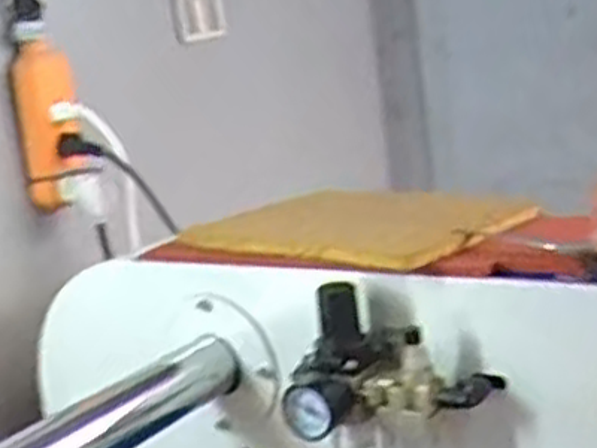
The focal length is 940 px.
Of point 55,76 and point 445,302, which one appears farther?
point 55,76

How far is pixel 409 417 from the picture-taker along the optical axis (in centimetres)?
64.4

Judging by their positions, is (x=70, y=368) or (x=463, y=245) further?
(x=70, y=368)

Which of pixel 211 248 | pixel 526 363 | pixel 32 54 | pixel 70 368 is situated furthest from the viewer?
pixel 32 54

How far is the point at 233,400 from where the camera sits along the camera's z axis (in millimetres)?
793

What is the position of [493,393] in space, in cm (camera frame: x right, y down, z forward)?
(13.8, 12.0, 65.7)

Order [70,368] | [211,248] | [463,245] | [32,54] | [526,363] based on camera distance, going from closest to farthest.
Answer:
[526,363] < [463,245] < [211,248] < [70,368] < [32,54]

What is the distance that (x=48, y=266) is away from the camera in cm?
108.7

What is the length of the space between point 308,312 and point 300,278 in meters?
0.027

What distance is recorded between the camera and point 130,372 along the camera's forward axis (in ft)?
2.826

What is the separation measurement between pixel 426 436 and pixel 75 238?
54.8 cm

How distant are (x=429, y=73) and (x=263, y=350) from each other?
3.574 ft

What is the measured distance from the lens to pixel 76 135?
103.8cm

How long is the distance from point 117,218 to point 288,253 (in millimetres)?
390

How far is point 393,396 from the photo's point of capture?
64.9 cm

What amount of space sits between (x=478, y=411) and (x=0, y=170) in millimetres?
625

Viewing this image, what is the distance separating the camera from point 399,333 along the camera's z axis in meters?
0.686

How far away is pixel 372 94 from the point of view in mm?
1741

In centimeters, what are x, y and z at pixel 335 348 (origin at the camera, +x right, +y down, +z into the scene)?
(2.6, 8.8, 66.3)

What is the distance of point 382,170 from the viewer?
183.3 cm

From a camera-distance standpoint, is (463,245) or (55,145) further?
(55,145)

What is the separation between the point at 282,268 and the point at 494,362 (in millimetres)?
180

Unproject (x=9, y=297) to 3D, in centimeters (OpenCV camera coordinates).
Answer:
(-33.2, 8.5, 109.3)
